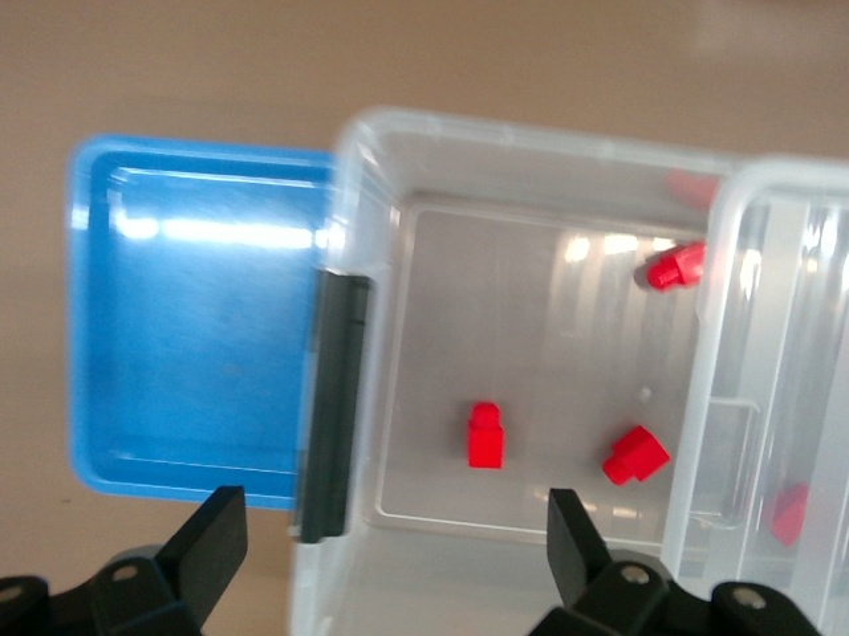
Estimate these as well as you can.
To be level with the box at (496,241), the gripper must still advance 0.330 meters.
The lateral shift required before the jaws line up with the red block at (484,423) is 0.062 meters to the right.
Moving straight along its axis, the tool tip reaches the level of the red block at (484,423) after 0.306 meters.
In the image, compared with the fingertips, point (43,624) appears lower.
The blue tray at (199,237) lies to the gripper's left.
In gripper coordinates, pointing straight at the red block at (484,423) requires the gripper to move down.
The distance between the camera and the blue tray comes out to 0.481 meters.
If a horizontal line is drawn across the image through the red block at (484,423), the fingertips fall below it.
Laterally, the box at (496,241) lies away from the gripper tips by 0.074 meters to the right.
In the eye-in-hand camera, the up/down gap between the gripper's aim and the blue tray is 0.115 meters up.
